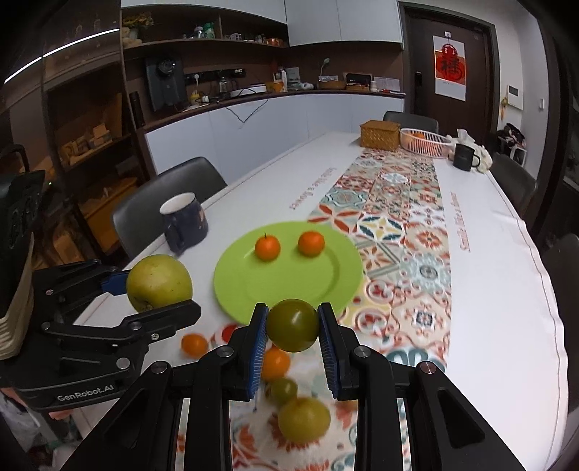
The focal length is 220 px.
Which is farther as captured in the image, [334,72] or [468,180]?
[334,72]

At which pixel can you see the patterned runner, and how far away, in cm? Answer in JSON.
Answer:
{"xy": [395, 224], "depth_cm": 41.1}

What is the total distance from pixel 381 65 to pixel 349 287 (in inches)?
86.54

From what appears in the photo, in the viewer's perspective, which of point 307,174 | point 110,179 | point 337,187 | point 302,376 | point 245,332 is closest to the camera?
point 245,332

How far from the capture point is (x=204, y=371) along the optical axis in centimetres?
6.3

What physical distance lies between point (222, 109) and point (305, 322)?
1299mm

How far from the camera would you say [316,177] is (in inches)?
24.39

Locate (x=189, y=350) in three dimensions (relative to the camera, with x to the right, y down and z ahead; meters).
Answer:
(-0.119, 0.134, 0.220)

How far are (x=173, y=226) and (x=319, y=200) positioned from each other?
12.57 inches

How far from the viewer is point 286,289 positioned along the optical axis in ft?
1.006

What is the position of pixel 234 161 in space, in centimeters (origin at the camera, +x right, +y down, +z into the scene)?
(-33.7, -45.4, 128.9)

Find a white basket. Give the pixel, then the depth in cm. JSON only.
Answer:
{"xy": [424, 143], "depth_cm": 73.9}

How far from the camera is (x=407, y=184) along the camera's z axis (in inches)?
21.80

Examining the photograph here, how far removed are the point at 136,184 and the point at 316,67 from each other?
6.509ft

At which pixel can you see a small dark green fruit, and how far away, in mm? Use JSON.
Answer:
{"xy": [292, 329], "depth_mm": 98}

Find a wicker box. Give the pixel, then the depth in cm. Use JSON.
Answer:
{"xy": [380, 135], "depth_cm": 79.7}

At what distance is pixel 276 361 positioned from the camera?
0.200 m

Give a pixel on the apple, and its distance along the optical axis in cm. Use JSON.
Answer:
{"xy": [159, 282], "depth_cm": 12.0}

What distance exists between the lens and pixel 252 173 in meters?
0.712

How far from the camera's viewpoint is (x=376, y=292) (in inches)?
11.39

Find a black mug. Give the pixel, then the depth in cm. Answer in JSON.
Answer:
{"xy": [465, 157], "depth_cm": 62.7}

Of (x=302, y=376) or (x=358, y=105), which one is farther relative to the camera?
(x=358, y=105)

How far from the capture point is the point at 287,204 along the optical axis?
1.673 feet
